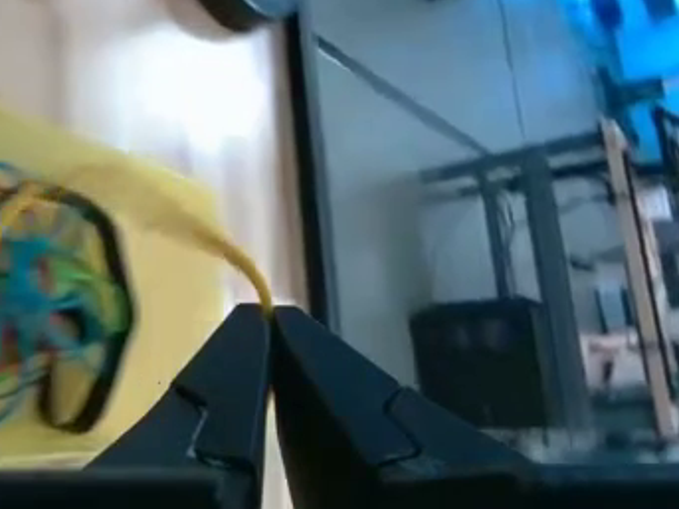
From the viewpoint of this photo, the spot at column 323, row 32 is two hundred fifty-seven centimetres away.
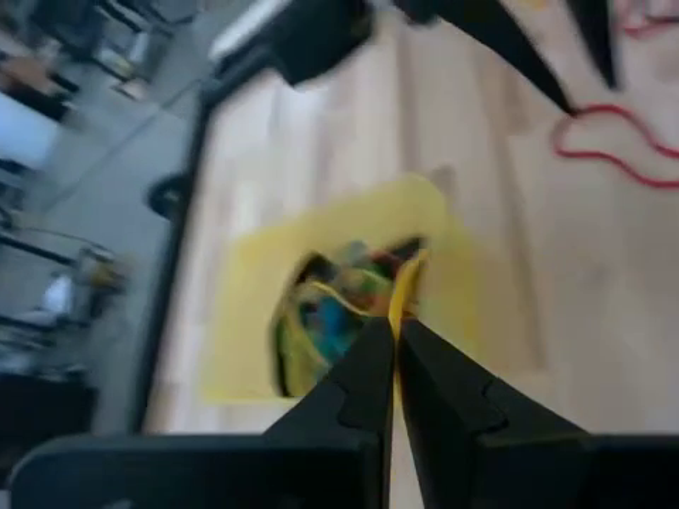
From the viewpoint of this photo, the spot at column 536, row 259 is twenty-six centimetres away.
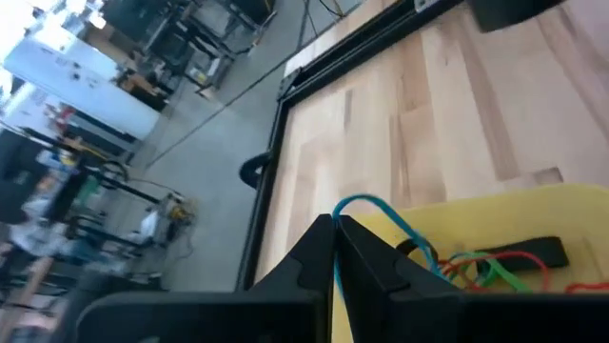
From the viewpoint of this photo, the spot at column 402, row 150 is thirty-five centimetres away.
